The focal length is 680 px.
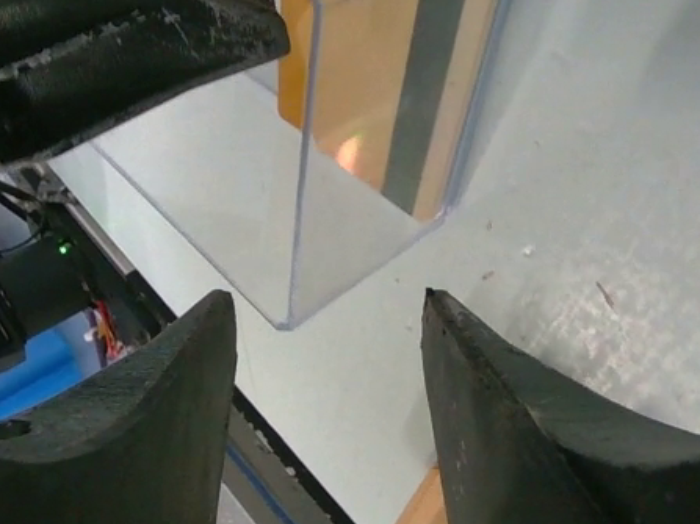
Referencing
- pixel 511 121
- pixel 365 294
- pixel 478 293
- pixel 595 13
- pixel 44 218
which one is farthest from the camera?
pixel 44 218

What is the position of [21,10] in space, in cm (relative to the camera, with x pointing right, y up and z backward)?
(-7.4, 5.7, -14.6)

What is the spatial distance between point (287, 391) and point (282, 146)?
151 mm

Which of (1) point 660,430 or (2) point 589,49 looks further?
(2) point 589,49

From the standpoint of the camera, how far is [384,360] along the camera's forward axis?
26.8cm

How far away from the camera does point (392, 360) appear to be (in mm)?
264

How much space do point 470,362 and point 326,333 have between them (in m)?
0.196

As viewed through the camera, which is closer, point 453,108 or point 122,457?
point 122,457

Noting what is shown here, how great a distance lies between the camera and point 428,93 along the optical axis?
0.181 meters

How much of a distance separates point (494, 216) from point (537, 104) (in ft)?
0.126

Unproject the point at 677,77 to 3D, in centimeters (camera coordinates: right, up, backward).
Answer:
(6.5, 3.7, -13.4)

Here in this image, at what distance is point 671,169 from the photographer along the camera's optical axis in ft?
0.474

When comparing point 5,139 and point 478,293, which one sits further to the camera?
point 478,293

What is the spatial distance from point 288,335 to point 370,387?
5.5 cm

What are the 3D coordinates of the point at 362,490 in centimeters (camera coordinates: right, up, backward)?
(0.6, -11.3, -34.0)

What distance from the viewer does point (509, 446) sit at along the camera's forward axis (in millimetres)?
76

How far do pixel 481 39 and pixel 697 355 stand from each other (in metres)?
0.091

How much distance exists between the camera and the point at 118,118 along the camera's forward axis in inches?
6.62

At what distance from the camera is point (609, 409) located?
8.5 cm

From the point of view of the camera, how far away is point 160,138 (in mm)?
329

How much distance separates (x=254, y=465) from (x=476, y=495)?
0.372m

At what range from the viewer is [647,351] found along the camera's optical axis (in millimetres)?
173

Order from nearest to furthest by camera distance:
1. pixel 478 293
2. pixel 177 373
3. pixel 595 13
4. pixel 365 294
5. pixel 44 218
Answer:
pixel 177 373 < pixel 595 13 < pixel 478 293 < pixel 365 294 < pixel 44 218
